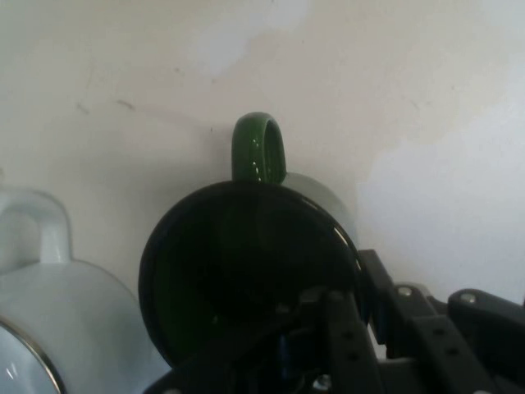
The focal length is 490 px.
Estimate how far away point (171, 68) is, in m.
0.28
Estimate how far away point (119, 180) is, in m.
0.29
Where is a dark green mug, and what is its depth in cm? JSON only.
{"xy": [234, 254], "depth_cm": 22.8}
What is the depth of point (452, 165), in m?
0.26
